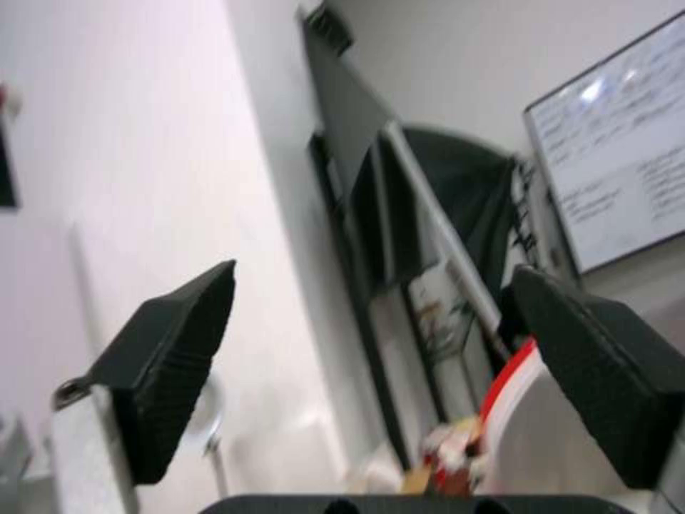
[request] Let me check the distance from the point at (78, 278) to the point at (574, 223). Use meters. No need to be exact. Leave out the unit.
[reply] 2.6
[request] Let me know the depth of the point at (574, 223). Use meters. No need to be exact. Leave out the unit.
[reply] 2.1
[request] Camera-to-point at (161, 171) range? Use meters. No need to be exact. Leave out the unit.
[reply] 1.1
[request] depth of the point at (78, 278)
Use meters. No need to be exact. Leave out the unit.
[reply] 1.3
